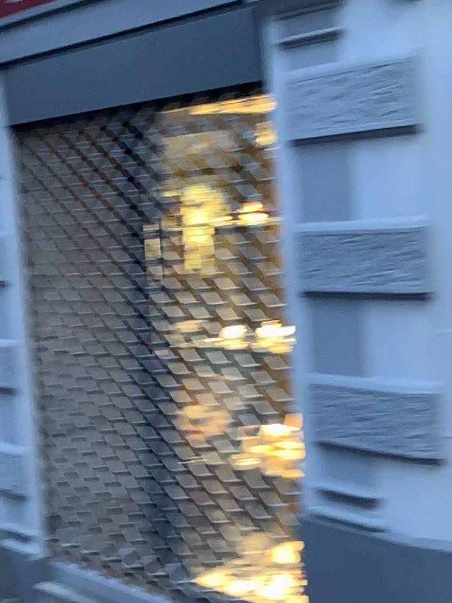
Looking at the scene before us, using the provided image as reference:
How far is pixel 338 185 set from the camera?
3681 millimetres

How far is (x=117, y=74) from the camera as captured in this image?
4444mm

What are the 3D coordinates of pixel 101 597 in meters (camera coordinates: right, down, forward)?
(-0.56, 1.33, 4.90)

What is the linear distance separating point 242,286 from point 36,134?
3.94 feet

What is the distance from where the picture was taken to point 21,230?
4.86m

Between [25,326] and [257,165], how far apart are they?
1.41m

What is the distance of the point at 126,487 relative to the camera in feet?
15.7

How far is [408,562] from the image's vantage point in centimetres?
367

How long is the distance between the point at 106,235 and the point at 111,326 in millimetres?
397

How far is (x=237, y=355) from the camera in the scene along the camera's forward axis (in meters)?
4.45

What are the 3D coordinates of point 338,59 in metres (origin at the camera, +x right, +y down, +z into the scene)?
(0.38, -0.82, 3.62)

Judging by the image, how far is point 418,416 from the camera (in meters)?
3.62

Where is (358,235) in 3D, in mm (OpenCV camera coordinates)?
(446, -225, 3641)

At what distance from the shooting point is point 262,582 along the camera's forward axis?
14.5 feet

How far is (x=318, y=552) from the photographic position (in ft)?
12.9
